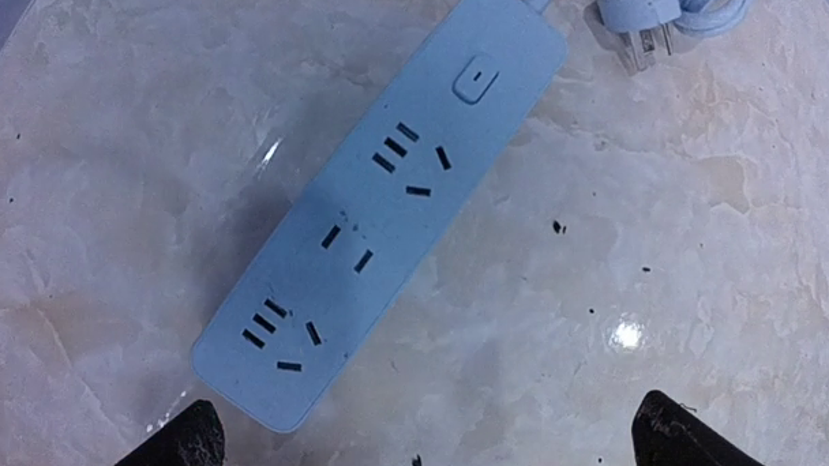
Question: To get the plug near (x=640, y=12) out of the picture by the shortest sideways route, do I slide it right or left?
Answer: right

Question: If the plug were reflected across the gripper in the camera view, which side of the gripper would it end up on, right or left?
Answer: left

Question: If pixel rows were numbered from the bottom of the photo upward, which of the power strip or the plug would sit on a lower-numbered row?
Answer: the power strip

